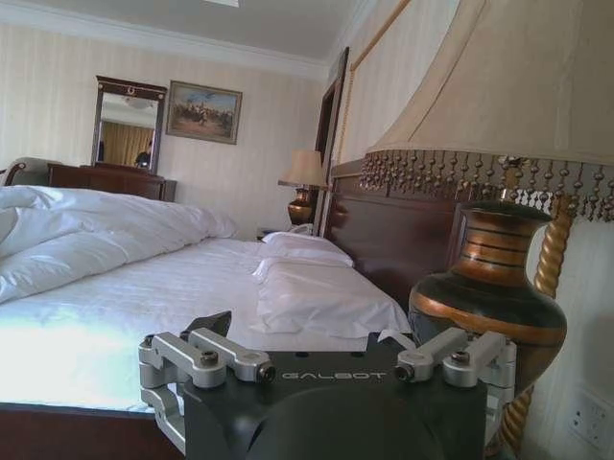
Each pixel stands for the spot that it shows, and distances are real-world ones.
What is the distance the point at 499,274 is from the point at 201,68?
4.39 m

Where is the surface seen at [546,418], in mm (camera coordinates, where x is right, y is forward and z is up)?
(455, 696, -347)

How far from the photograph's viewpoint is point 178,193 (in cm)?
435.9

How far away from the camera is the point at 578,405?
0.64 meters

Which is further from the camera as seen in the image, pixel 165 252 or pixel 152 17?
pixel 152 17

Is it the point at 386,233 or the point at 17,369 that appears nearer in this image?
the point at 17,369

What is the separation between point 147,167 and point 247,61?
1.66 m

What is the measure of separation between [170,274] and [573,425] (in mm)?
1297

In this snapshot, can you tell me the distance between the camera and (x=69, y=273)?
1143 mm

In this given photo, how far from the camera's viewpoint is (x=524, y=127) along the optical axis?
36.9 cm

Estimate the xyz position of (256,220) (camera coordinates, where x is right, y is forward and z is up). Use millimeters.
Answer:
(-550, 4487, 143)

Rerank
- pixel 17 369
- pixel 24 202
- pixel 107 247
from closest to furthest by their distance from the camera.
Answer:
pixel 17 369 → pixel 24 202 → pixel 107 247

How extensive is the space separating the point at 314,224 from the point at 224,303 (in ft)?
7.51

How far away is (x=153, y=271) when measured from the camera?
148.5cm

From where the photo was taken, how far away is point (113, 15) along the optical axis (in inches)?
152.53

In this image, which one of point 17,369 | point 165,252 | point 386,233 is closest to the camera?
point 17,369

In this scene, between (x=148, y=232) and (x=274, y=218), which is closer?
(x=148, y=232)

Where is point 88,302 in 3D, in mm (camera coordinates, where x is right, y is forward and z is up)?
(-596, 1039, -194)

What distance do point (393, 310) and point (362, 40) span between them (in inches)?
91.04

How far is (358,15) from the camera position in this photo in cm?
297.5

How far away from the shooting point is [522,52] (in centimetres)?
39.2

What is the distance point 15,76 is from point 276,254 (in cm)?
398.8

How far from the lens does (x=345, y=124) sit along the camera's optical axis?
287.5cm
